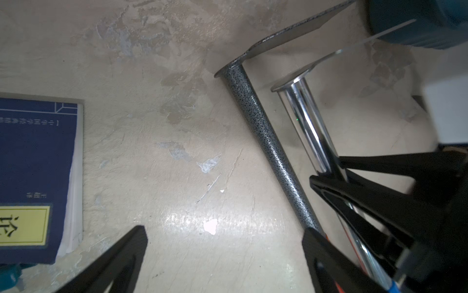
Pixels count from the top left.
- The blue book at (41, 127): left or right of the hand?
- From what I can see, left.
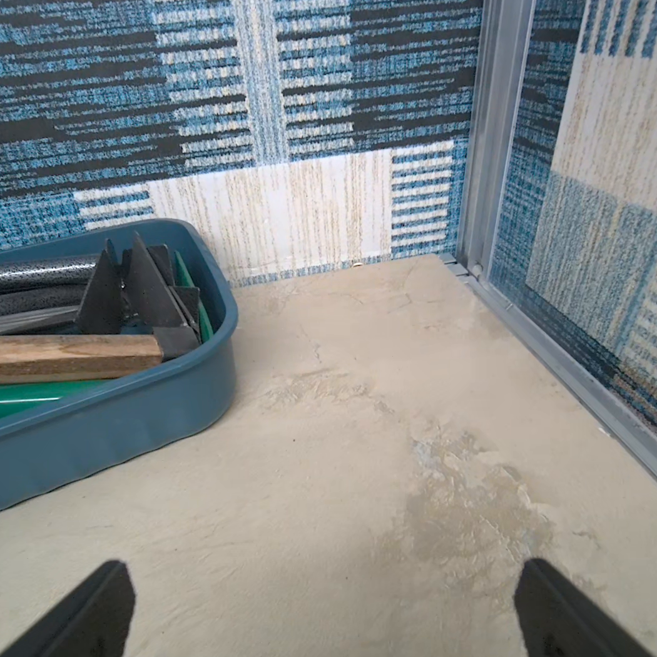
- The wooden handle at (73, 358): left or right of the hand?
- From what I can see, left.
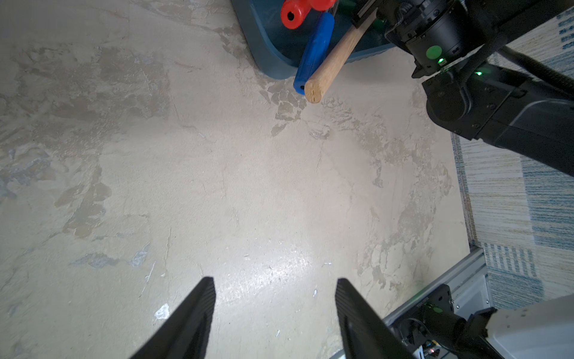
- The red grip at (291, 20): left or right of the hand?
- From what I can see, right.
